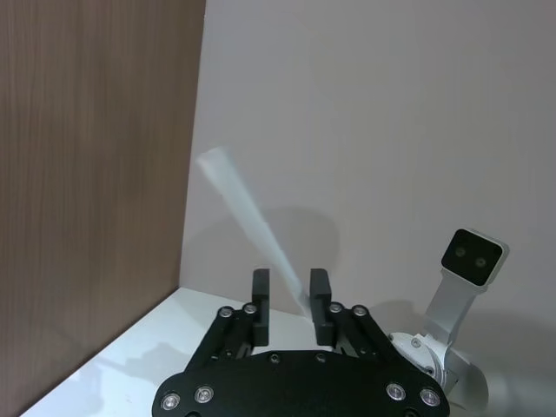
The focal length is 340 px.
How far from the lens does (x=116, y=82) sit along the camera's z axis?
1.525 feet

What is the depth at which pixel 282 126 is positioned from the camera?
2.215ft

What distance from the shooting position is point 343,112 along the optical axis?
2.119 feet

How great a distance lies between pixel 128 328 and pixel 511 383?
58.4cm

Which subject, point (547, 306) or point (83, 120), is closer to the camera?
point (83, 120)

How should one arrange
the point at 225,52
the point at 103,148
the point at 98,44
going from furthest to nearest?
1. the point at 225,52
2. the point at 103,148
3. the point at 98,44

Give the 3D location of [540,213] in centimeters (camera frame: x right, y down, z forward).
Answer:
(47.8, 0.6, 61.3)

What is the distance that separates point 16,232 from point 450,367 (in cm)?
48.5

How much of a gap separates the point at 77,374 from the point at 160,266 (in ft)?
0.81

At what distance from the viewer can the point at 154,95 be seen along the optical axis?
55.3 centimetres

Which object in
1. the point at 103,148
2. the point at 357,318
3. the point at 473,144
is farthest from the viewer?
the point at 473,144

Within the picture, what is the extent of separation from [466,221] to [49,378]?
71.7 cm

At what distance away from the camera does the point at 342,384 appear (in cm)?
12.4

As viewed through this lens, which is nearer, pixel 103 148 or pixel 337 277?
pixel 103 148

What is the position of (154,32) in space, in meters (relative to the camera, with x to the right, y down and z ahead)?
(-0.188, -0.272, 0.519)

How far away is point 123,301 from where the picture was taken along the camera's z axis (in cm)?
58.9

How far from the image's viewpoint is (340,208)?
691 millimetres

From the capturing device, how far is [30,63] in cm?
33.9

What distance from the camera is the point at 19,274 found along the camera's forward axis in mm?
375

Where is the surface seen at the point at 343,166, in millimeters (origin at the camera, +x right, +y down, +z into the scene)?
(130, -86, 670)

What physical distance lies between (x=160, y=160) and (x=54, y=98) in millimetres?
247

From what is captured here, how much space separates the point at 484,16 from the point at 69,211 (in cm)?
70.6
